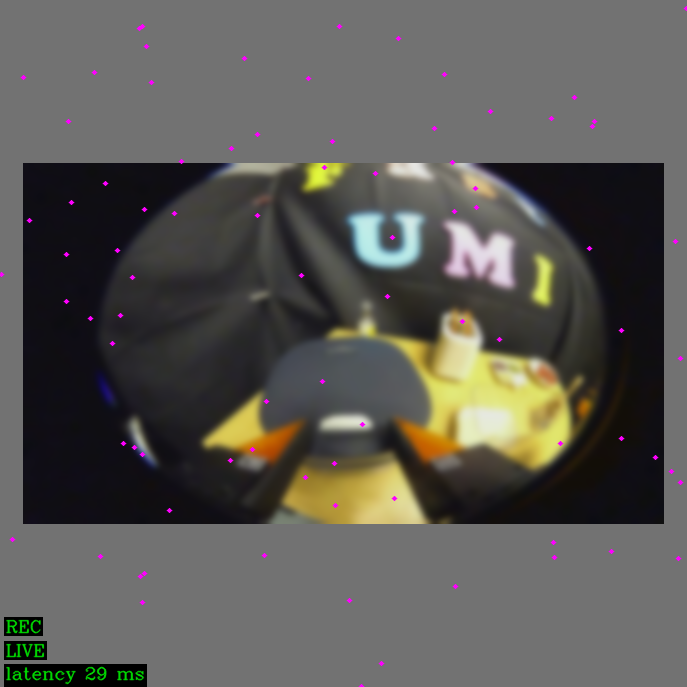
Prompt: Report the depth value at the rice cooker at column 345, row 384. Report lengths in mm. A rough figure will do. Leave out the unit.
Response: 198

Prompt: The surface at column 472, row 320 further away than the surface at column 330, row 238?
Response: no

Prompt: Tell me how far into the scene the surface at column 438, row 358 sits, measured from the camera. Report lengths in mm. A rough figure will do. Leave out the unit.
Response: 446

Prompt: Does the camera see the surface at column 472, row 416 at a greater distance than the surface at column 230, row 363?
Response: no

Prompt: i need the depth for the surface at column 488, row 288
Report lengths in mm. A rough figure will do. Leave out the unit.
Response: 471

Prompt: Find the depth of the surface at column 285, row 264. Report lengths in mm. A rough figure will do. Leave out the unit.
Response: 788

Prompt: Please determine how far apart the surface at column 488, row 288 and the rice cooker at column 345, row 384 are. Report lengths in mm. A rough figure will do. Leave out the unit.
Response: 730

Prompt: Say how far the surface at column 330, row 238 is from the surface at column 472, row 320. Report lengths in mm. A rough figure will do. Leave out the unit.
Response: 716

